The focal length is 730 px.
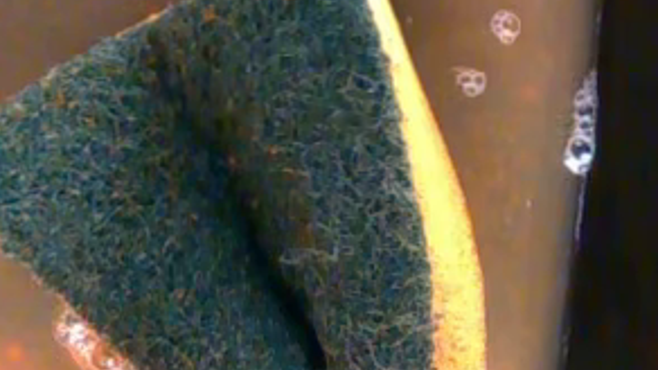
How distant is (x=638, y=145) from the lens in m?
0.17

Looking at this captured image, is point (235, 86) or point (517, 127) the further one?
point (517, 127)

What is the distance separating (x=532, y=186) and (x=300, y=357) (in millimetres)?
117

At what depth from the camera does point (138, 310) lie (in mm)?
78

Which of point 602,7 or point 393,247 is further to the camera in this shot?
point 602,7

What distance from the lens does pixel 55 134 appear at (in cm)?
7.8

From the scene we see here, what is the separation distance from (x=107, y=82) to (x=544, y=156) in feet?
0.42

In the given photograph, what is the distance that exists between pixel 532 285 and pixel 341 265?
11.4 cm

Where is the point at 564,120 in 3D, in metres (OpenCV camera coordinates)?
(0.059, -0.016, 0.182)

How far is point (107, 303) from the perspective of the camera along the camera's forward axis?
7.8 cm

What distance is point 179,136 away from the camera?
0.265 ft

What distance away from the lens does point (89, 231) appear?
0.08 m

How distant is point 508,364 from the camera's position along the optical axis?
17.8 cm

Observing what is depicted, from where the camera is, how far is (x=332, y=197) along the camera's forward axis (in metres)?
0.08

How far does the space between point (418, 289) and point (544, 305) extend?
0.363ft

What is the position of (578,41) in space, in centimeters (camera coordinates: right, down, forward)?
(6.3, -3.6, 18.3)

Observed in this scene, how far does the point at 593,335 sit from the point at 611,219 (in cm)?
2.8

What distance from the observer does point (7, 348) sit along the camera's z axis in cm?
16.0

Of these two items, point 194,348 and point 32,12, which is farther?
point 32,12

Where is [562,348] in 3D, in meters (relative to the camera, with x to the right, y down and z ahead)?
(0.058, 0.041, 0.181)
